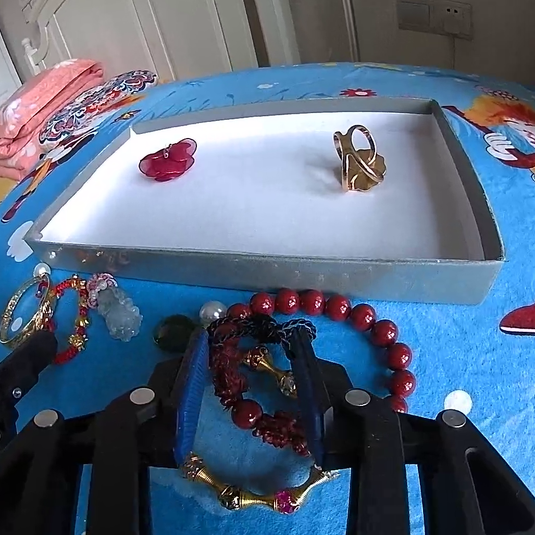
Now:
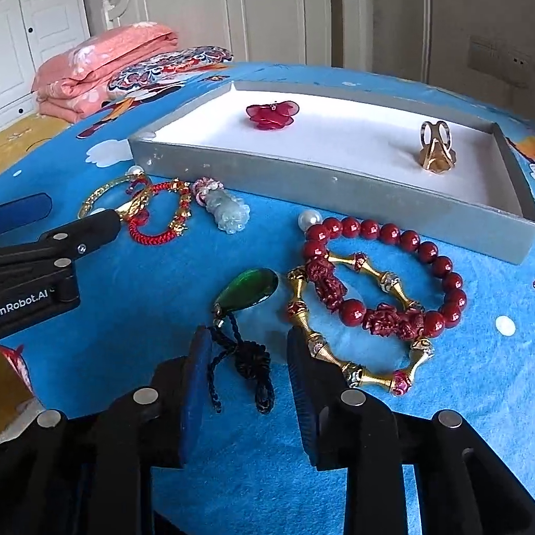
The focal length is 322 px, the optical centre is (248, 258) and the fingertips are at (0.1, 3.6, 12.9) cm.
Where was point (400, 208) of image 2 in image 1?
[315, 279]
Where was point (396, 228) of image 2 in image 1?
[318, 296]
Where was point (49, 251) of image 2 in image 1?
out of view
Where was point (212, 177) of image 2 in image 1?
[105, 271]
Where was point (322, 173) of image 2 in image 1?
[215, 257]
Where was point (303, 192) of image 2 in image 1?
[203, 274]
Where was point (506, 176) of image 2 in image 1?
[454, 172]
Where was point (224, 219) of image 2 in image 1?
[113, 329]
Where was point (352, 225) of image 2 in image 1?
[264, 303]
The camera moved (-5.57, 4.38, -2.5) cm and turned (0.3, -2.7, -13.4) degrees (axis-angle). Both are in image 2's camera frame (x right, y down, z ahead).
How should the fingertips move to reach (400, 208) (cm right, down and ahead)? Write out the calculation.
Same point in image 1: (315, 279)
Lens distortion: significant, but it mostly cancels in the depth
With the camera's turn undone = (315, 279) rotated by (-0.3, 2.7, 13.4) degrees = (324, 298)
Disparity in y = 298 − 208 = 90 px
Pixels from centre = 298 − 258 = 40 px
Depth = (focal length × move down − pixels from centre × move ahead) / disparity = (322 × 4.38 − 40 × (-2.5)) / 90 = (1410.36 − (-100)) / 90 = 1510.36 / 90 = 16.8 cm
Right of the camera ≈ 8.7 cm
Down from the camera ≈ -2.9 cm
Offset = (right, down, depth) − fingertips = (8.7, -2.9, 16.8) − (0.1, 3.6, 12.9) = (8.6, -6.5, 3.9) cm
Between the fingers? no
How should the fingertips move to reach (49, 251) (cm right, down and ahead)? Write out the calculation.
Same point in image 1: out of view, so can't triangulate
Depth ≈ 12.1 cm
Right of the camera ≈ -8.7 cm
Down from the camera ≈ -0.3 cm
Offset = (right, down, depth) − fingertips = (-8.7, -0.3, 12.1) − (0.1, 3.6, 12.9) = (-8.8, -3.9, -0.8) cm
Between the fingers? no
